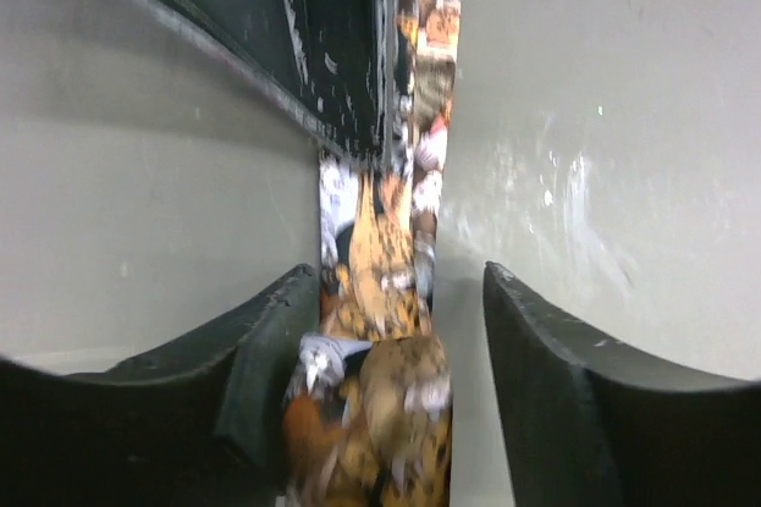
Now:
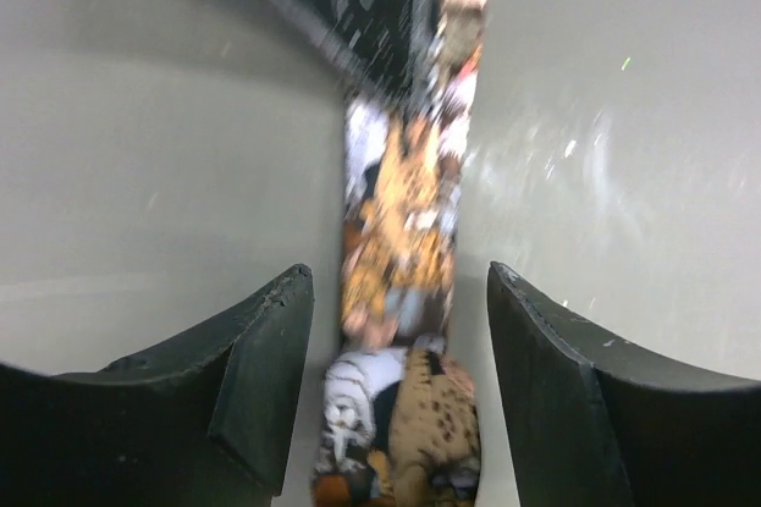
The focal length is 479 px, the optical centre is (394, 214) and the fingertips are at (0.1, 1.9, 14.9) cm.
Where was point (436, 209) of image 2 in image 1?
[412, 270]
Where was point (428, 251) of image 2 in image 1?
[405, 311]
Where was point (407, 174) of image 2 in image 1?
[381, 232]
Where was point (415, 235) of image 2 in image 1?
[392, 295]
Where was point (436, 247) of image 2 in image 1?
[413, 308]
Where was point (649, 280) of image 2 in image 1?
[636, 330]
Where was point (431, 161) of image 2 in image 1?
[406, 219]
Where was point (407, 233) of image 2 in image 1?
[383, 292]
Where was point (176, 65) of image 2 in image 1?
[150, 130]
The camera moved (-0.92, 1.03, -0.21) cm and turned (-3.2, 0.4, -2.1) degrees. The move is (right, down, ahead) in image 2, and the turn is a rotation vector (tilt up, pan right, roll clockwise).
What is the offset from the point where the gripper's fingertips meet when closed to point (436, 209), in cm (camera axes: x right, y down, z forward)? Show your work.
In image 1: (412, 270)
Lens distortion: small
With the camera's turn undone = (412, 270) rotated by (3.2, -0.4, 2.1) degrees = (407, 244)
Disparity in y = 244 − 209 = 35 px
Pixels from centre = 244 − 214 = 30 px
Depth = (focal length × move down − pixels from centre × move ahead) ÷ disparity = (479 × 1.03 − 30 × (-0.21)) ÷ 35 = (493.37 − (-6.3)) ÷ 35 = 499.67 ÷ 35 = 14.3 cm
Right of the camera = (x − centre x) × depth ÷ focal length = (436 − 394) × 14.3 ÷ 479 = 1.3 cm
Down from the camera = (y − centre y) × depth ÷ focal length = (209 − 214) × 14.3 ÷ 479 = -0.1 cm
From the fingertips = (right, down, depth) − fingertips = (1.3, -0.1, 14.3) − (0.1, 1.9, 14.9) = (1.2, -2.0, -0.6) cm
Would closing now pinch that exact spot? maybe
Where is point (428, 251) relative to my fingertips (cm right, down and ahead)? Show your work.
In image 1: (405, 311)
Lens distortion: small
With the camera's turn undone = (405, 311) rotated by (3.2, -0.4, 2.1) degrees = (399, 284)
Disparity in y = 284 − 251 = 33 px
Pixels from centre = 284 − 214 = 70 px
Depth = (focal length × move down − pixels from centre × move ahead) ÷ disparity = (479 × 1.03 − 70 × (-0.21)) ÷ 33 = (493.37 − (-14.7)) ÷ 33 = 508.07 ÷ 33 = 15.4 cm
Right of the camera = (x − centre x) × depth ÷ focal length = (428 − 394) × 15.4 ÷ 479 = 1.1 cm
Down from the camera = (y − centre y) × depth ÷ focal length = (251 − 214) × 15.4 ÷ 479 = 1.2 cm
From the fingertips = (right, down, depth) − fingertips = (1.1, 1.2, 15.4) − (0.1, 1.9, 14.9) = (1.0, -0.7, 0.5) cm
Would closing now pinch that exact spot? maybe
